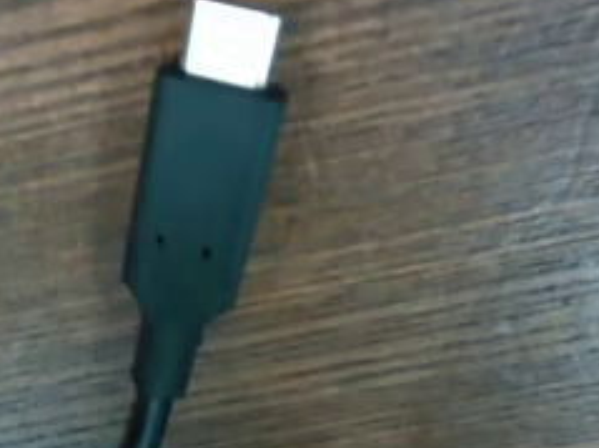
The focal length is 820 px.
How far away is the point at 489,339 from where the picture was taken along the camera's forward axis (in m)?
0.098

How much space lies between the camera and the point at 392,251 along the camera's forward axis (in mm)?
91

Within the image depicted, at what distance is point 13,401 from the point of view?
0.091 meters

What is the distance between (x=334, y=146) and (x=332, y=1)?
0.046 ft

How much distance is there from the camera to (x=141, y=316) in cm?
8.4

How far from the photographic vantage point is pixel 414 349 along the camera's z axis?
0.097 meters

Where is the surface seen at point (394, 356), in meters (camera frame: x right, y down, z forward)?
(0.010, 0.015, 0.097)

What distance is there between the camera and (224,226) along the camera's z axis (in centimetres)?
7.9

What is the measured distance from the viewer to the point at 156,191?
0.252 ft

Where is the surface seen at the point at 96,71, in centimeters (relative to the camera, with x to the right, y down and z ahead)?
(-1.9, -1.5, 7.7)

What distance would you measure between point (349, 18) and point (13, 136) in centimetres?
3.4

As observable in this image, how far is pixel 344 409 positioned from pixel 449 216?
0.086ft

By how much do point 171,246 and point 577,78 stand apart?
1.66 inches

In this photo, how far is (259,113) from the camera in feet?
0.249

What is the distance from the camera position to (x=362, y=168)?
8.6 centimetres

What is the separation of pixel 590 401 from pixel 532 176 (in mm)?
32

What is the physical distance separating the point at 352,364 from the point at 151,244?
0.030 m

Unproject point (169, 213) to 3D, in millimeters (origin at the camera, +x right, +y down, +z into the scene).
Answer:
(-13, -1, 78)
